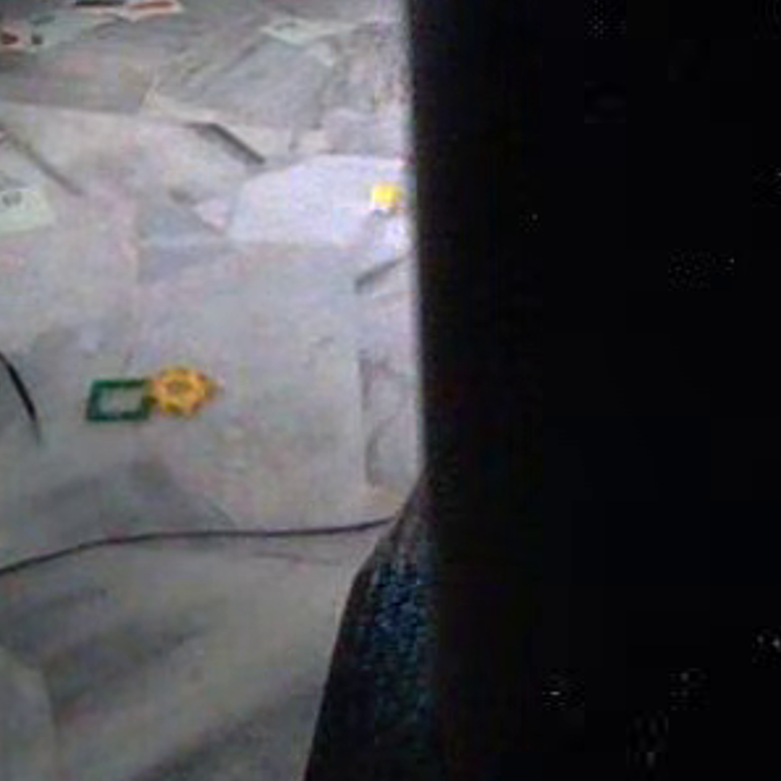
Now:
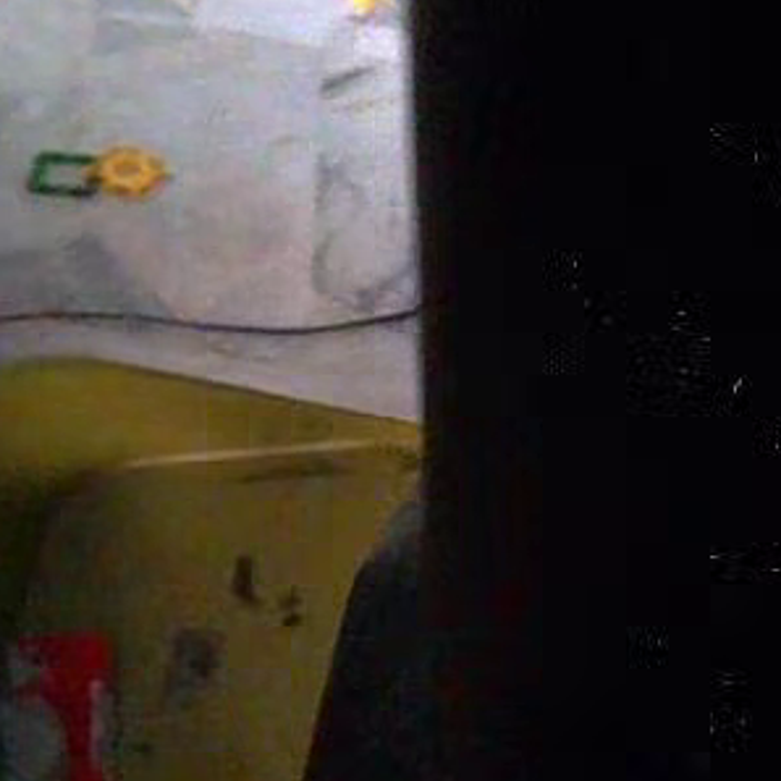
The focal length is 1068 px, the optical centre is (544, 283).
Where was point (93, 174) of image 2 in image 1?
[146, 396]
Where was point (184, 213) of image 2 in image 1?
[235, 423]
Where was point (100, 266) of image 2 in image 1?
[160, 484]
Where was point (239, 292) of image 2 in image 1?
[296, 494]
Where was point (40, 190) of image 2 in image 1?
[98, 417]
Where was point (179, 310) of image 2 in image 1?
[238, 519]
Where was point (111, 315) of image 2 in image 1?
[174, 533]
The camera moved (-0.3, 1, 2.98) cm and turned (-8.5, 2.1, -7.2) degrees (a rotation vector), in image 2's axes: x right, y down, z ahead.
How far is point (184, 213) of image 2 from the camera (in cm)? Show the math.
Same point in image 1: (235, 423)
Lens distortion: small
With the camera's turn undone = (235, 423) rotated by (8.5, -2.1, 7.2) degrees = (189, 222)
Parallax in y = 222 - 213 = 9 px, too small to triangulate
Estimated depth ≈ 119.5 cm
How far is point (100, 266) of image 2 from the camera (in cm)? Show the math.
Same point in image 1: (160, 484)
Lens distortion: small
With the camera's turn undone = (160, 484) rotated by (8.5, -2.1, 7.2) degrees = (108, 273)
Parallax in x = 108 - 100 = 8 px, too small to triangulate
Estimated depth ≈ 110.7 cm
